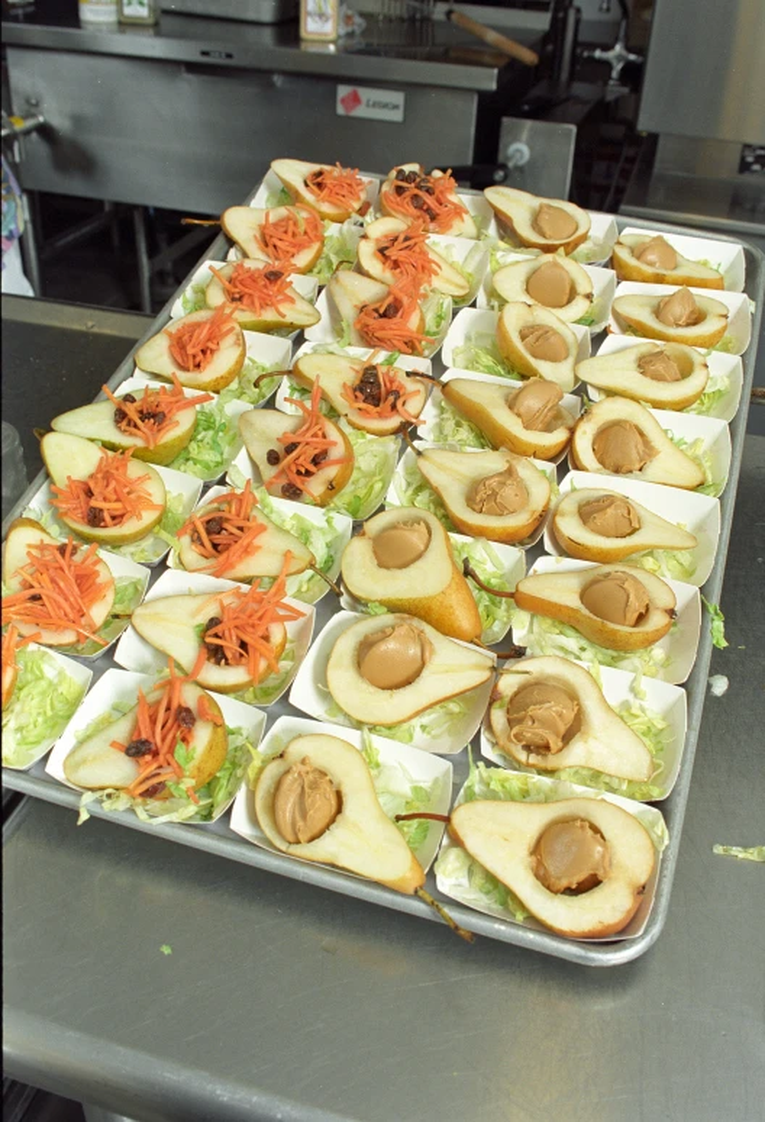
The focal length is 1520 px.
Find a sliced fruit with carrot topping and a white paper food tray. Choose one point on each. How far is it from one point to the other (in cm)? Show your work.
Sliced fruit with carrot topping: at (222, 632), depth: about 85.7 cm
White paper food tray: at (387, 757), depth: about 82.0 cm
Gap across the image: about 11.4 cm
Depth gap = 85.7 - 82.0 = 3.7 cm
Total distance = sqrt(gap across the image^2 + depth gap^2) = sqrt(11.4^2 + 3.7^2) = 12.0 cm
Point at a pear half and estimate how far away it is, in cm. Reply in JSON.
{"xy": [516, 860], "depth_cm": 77.1}
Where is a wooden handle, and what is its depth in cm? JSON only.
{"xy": [494, 38], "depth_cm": 160.9}
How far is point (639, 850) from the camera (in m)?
0.775
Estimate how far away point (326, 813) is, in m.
0.784
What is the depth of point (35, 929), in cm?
79.1
